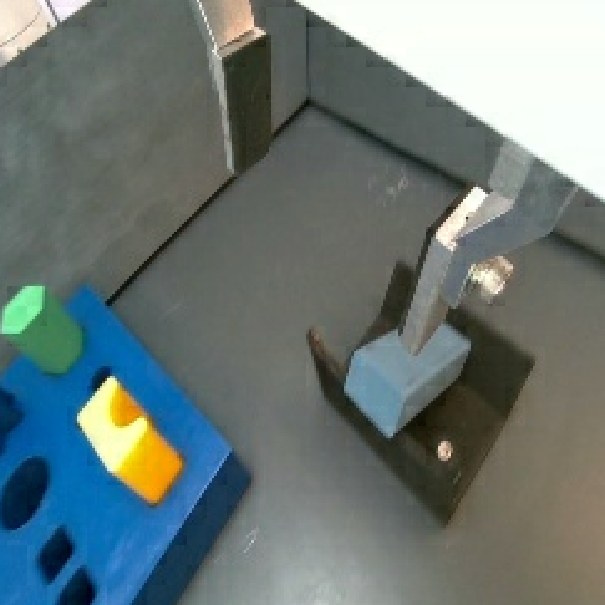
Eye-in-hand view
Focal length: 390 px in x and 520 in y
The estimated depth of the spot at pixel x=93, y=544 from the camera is 26.6 centimetres.
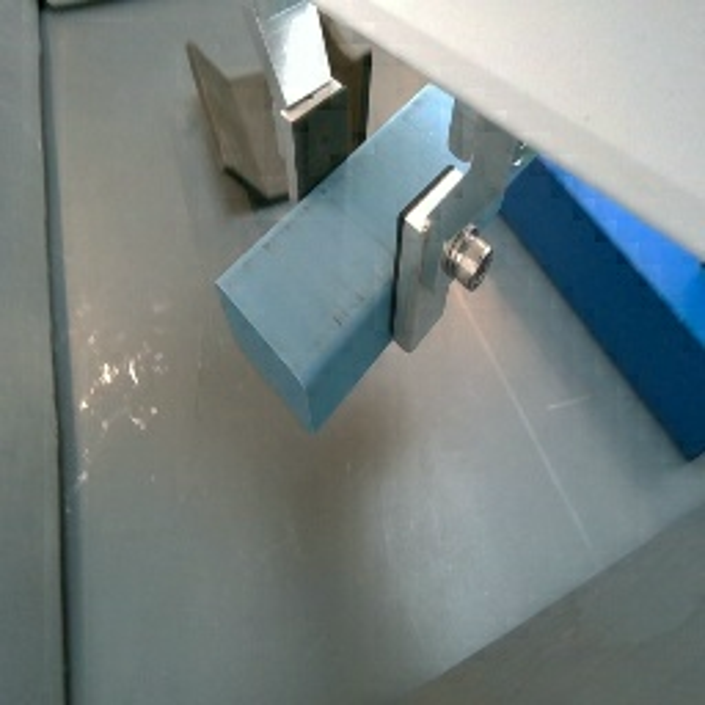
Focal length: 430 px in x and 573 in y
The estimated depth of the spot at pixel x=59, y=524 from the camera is 21.1 centimetres.
